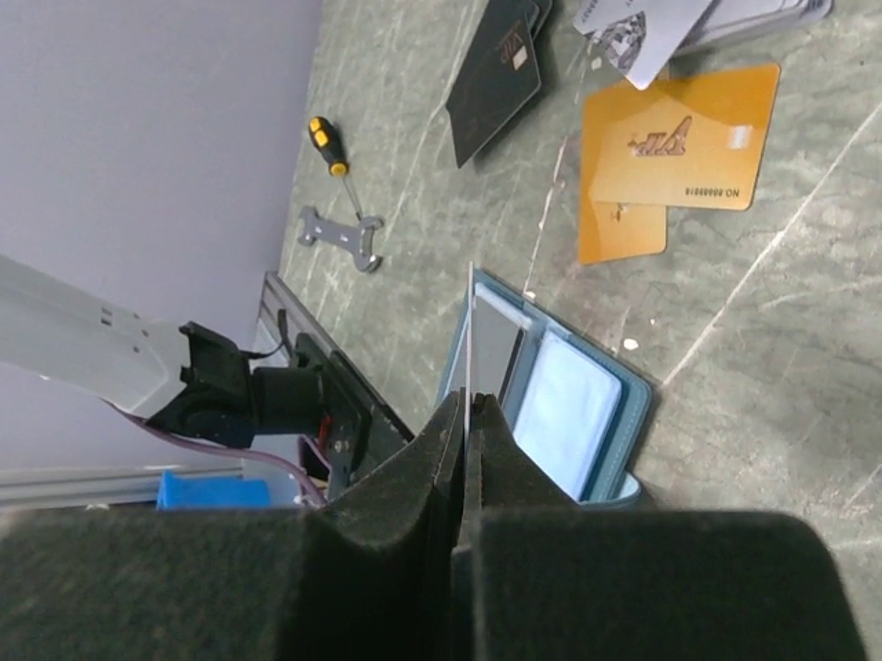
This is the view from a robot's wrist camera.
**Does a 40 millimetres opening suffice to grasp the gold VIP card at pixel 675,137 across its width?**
No.

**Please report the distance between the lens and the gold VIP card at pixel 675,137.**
9.9 inches.

